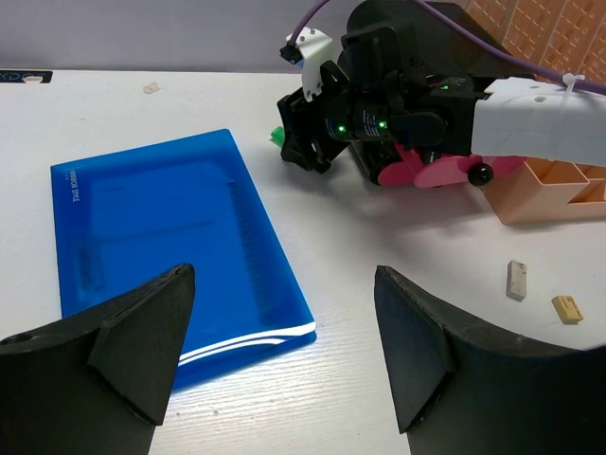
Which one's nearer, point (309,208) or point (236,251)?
Point (236,251).
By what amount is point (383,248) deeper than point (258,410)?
13.9 cm.
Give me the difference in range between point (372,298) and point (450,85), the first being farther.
9.4 cm.
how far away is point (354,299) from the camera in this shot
44.3 cm.
